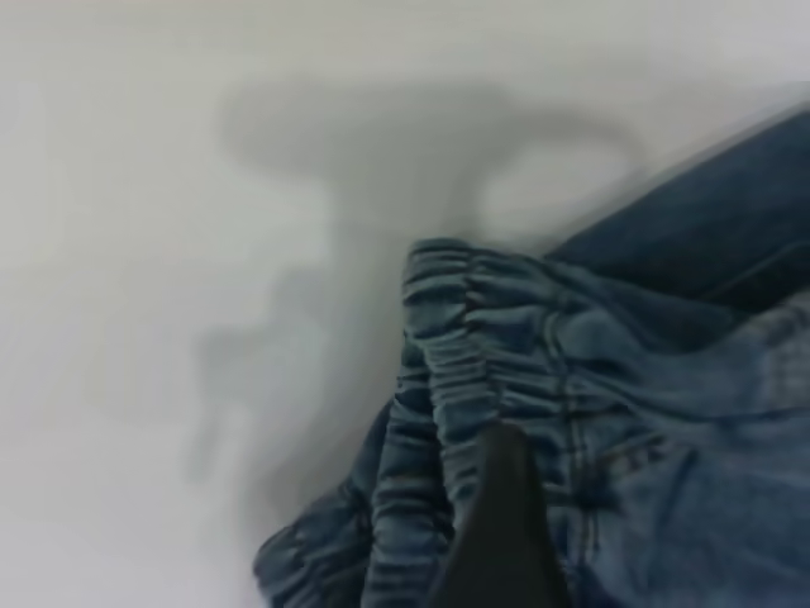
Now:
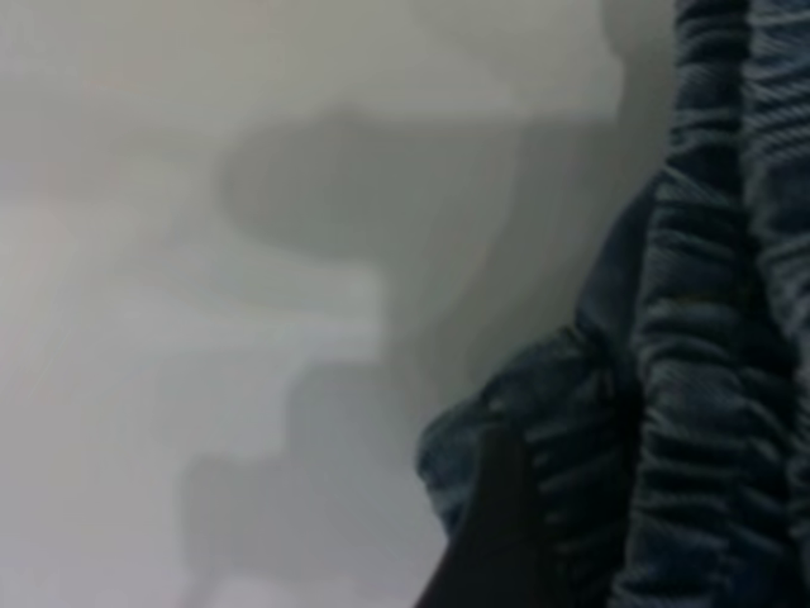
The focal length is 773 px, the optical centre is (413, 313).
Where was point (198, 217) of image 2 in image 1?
[116, 417]
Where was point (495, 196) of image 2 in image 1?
[311, 395]
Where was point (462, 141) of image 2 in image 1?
[288, 361]
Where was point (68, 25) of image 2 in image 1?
[26, 302]
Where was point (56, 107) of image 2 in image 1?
[20, 353]
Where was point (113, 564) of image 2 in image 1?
out of view
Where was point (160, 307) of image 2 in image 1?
[93, 475]
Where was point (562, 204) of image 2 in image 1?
[354, 398]
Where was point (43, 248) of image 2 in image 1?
[16, 442]
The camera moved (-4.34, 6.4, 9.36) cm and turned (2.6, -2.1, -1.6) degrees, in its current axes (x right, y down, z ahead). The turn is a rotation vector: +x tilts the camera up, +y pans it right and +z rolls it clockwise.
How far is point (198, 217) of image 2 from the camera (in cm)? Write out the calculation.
Match in image 1: (116, 417)
Lens distortion: small
Without the rotation = (116, 417) rotated by (-2.6, 2.1, 1.6) degrees = (143, 443)
Disparity in y = 443 - 217 = 226 px
Pixels from centre = 443 - 313 = 130 px
Depth = (focal length × move down - pixels from centre × move ahead) / disparity = (773 × 6.4 - 130 × 9.36) / 226 = (4947.2 - 1216.8) / 226 = 3730.4 / 226 = 16.5 cm
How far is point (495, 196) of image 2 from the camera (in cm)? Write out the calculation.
Match in image 1: (311, 395)
Lens distortion: small
Without the rotation = (311, 395) rotated by (-2.6, 2.1, 1.6) degrees = (336, 428)
Disparity in y = 428 - 196 = 232 px
Pixels from centre = 428 - 313 = 115 px
Depth = (focal length × move down - pixels from centre × move ahead) / disparity = (773 × 6.4 - 115 × 9.36) / 232 = (4947.2 - 1076.4) / 232 = 3870.8 / 232 = 16.7 cm
